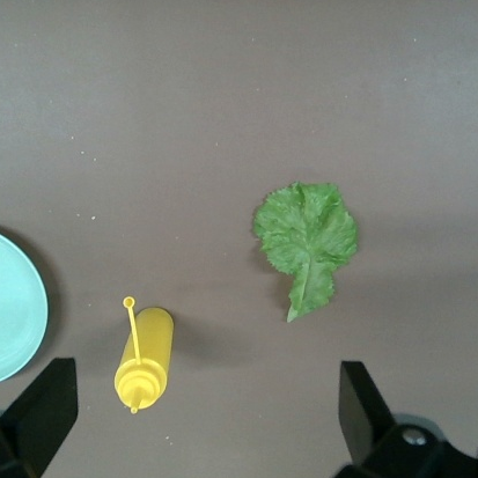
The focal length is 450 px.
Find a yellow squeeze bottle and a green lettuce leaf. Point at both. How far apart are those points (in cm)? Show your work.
Yellow squeeze bottle: at (140, 380), depth ≈ 39.6 cm
Green lettuce leaf: at (304, 228), depth ≈ 53.2 cm
Offset in the image plane ≈ 20.9 cm
Depth offset = 53.2 - 39.6 = 13.6 cm
Distance = √(offset in the image plane² + depth offset²) = √(20.9² + 13.6²) = 24.9 cm
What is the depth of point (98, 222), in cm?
52.9
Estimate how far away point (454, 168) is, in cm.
53.9
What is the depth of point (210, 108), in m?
0.517
